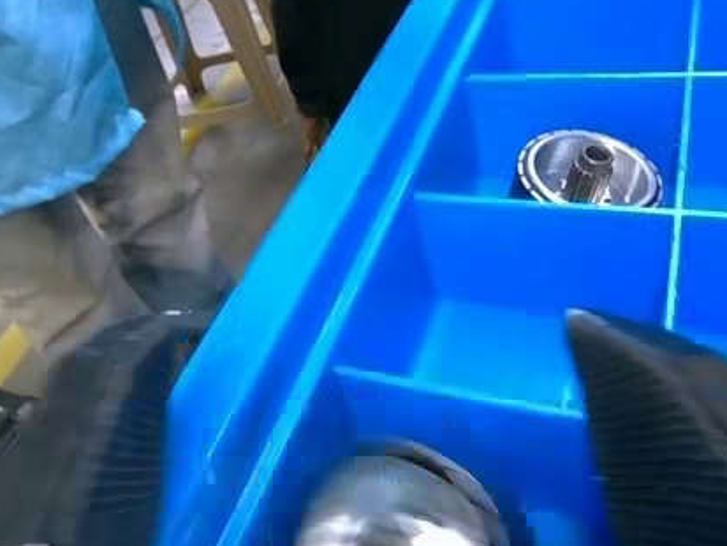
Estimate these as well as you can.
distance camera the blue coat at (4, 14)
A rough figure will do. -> Relative to the camera, the blue coat at (4, 14) sits at a depth of 55 cm.
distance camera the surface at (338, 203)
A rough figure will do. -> Relative to the camera, the surface at (338, 203) sits at a depth of 14 cm.
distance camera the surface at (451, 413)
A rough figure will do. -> Relative to the camera, the surface at (451, 413) sits at a depth of 12 cm.
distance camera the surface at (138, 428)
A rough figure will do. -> Relative to the camera, the surface at (138, 428) sits at a depth of 8 cm.
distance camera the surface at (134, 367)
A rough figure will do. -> Relative to the camera, the surface at (134, 367) sits at a depth of 8 cm.
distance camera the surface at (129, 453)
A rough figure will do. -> Relative to the camera, the surface at (129, 453) sits at a depth of 7 cm.
